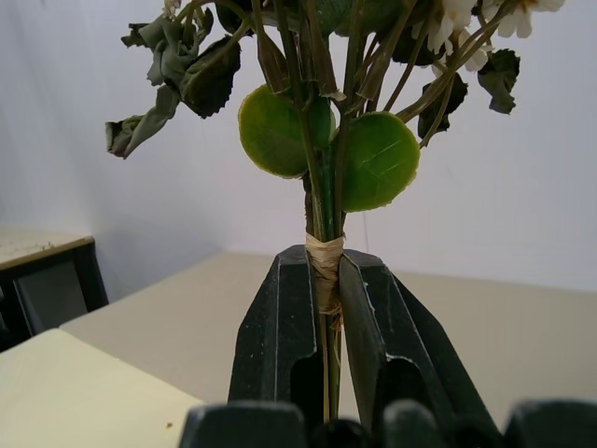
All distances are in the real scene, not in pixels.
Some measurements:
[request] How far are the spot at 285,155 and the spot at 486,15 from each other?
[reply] Approximately 6.8 centimetres
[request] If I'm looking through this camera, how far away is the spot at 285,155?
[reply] Approximately 9.5 centimetres
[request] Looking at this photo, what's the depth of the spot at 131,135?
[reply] Approximately 11.5 centimetres
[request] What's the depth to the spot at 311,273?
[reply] Approximately 8.1 centimetres
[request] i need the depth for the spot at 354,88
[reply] Approximately 9.5 centimetres
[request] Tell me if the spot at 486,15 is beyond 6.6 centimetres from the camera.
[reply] Yes
